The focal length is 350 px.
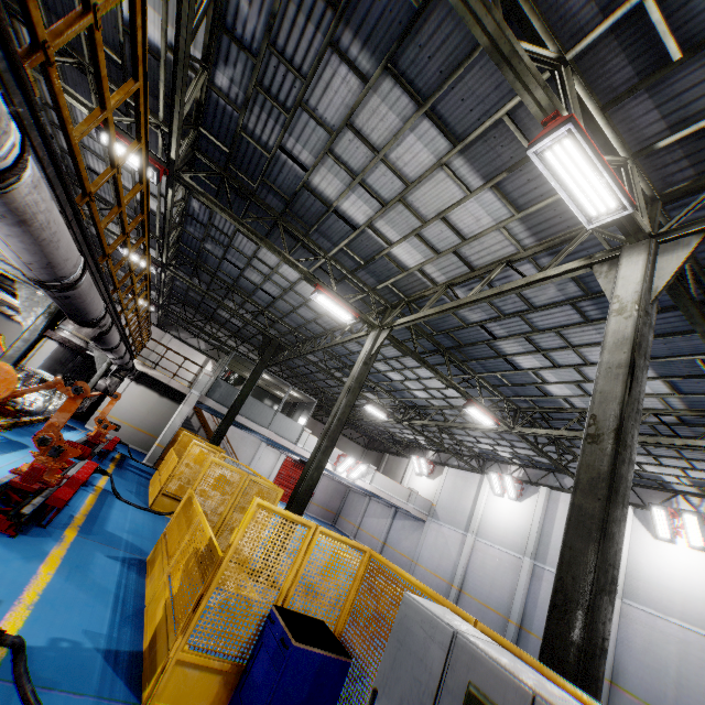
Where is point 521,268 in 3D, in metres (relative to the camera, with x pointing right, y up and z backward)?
(4.11, 2.05, -8.56)

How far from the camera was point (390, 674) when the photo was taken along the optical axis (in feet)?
10.1

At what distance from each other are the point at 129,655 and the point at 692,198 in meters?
10.5

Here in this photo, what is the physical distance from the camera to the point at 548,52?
4637mm

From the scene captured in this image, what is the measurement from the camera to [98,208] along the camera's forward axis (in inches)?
593

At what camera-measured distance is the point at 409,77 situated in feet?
19.8

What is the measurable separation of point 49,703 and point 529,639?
20546 millimetres

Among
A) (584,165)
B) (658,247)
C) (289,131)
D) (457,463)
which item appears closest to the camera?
(584,165)

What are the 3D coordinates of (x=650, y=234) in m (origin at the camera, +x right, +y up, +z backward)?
(4.67, 1.85, -5.52)

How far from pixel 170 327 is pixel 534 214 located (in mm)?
29398

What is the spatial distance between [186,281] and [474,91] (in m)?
14.4

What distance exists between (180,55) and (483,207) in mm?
6358

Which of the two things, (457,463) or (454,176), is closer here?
(454,176)

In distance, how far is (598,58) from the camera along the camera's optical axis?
190 inches

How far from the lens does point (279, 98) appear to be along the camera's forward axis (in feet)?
24.4

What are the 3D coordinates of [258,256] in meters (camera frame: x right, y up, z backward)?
(-3.66, 3.75, -13.71)

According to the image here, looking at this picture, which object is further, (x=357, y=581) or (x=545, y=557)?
(x=545, y=557)

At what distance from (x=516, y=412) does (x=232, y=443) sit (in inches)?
952

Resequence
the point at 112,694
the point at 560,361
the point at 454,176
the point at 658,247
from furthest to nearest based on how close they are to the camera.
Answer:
the point at 560,361, the point at 454,176, the point at 658,247, the point at 112,694

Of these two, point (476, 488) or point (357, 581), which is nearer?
point (357, 581)

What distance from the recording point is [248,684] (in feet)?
13.0

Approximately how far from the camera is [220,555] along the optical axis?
429cm

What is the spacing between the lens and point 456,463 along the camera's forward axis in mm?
26453
